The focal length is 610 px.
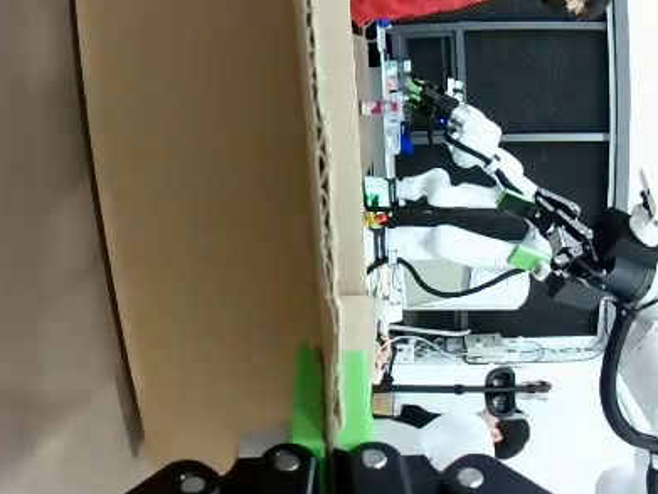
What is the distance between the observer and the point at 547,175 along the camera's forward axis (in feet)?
15.802

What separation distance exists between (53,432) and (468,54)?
4907mm

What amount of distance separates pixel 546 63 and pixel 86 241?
4.868m

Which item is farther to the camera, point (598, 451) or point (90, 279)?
point (598, 451)

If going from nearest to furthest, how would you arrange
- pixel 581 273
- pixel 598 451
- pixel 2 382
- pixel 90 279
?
1. pixel 2 382
2. pixel 90 279
3. pixel 581 273
4. pixel 598 451

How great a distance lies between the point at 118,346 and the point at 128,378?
0.019m

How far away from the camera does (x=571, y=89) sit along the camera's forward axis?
4522mm

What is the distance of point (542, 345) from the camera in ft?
16.573

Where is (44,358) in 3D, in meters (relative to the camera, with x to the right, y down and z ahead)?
(-0.112, 0.045, 0.220)

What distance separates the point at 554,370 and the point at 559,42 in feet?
8.971

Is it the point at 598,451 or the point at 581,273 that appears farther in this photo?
the point at 598,451

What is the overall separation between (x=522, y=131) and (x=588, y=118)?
56.0 centimetres

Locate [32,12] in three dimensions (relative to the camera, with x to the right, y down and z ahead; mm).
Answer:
(-114, -90, 204)

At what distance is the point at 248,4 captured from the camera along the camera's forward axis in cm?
18.0

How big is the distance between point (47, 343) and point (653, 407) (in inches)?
25.38

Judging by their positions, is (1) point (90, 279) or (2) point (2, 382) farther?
(1) point (90, 279)

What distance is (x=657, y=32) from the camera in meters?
3.928

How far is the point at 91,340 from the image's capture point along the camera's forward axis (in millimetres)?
254

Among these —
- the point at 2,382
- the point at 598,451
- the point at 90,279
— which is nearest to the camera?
the point at 2,382

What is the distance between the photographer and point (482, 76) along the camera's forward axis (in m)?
4.716

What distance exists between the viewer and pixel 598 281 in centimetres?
60.1

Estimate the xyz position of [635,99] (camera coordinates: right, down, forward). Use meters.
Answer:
(2.336, -1.094, 4.147)

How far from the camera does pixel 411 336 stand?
205.20 inches
